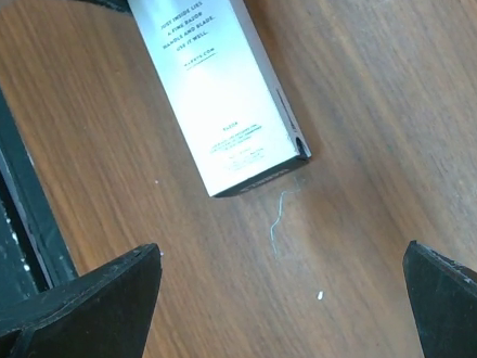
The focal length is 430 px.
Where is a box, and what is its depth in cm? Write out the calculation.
Position in the image: (241, 131)
Opposite edges: (158, 71), (255, 30)
Apparent size = √((255 - 158)² + (71 - 30)²) = 105 px
Physical size ≈ 6.2 cm
Distance from the camera = focal length × physical size / apparent size = 430 × 6.2 / 105 = 25.4 cm
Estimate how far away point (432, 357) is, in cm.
12.3
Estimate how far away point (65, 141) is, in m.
0.304
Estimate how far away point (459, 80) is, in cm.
23.6
